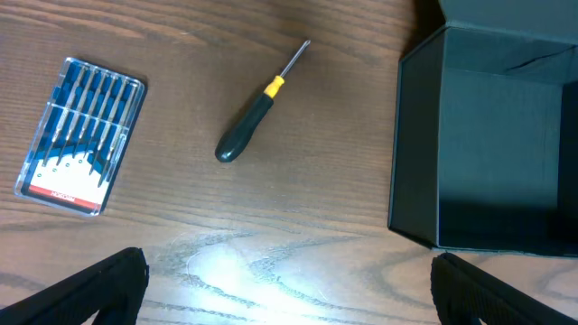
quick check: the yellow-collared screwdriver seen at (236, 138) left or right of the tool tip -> left
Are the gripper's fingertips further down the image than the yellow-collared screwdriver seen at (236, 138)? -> yes
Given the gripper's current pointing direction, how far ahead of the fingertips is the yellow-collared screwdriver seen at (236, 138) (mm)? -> ~185 mm
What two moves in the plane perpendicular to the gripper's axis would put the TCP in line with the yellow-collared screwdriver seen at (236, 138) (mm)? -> left by 51 mm, down by 28 mm
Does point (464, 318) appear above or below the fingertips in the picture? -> below
